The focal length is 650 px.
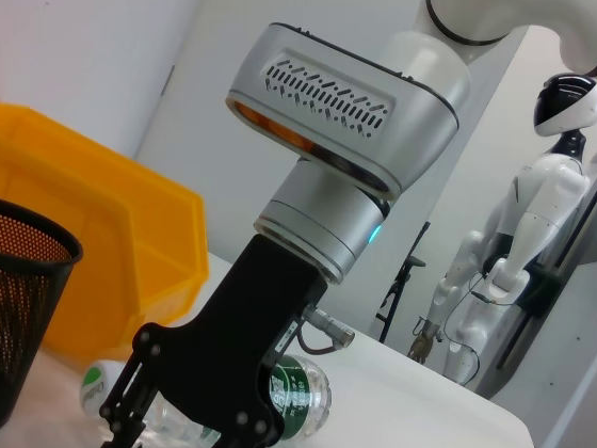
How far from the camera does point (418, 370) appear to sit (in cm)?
78.9

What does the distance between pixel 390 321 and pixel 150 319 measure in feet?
7.78

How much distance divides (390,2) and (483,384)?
60.35 inches

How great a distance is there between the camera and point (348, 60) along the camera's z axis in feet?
0.96

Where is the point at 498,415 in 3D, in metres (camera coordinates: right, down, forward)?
(0.234, 0.225, 0.772)

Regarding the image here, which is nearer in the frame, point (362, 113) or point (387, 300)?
point (362, 113)

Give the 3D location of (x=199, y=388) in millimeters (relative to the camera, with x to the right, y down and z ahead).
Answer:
(-45, 75, 295)

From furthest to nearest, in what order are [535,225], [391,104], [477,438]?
[535,225] → [477,438] → [391,104]

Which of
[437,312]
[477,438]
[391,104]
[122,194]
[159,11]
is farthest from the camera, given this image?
[437,312]

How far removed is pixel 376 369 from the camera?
0.72 meters

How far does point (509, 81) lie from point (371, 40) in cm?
197.6

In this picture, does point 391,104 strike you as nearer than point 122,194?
Yes

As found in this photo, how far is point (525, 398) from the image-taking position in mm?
2050

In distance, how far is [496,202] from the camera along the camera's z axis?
2.71 meters

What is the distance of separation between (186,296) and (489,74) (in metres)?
0.51

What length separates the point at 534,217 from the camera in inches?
73.50

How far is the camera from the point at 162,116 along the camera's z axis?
0.92m

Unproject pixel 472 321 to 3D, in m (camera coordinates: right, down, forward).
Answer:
(0.500, 0.281, 1.888)

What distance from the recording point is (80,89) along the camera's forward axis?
0.71m

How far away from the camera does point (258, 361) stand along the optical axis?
0.29 metres

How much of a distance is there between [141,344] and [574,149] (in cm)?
197.4

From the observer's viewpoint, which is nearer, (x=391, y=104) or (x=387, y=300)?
(x=391, y=104)

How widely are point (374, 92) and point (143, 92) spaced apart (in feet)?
2.08
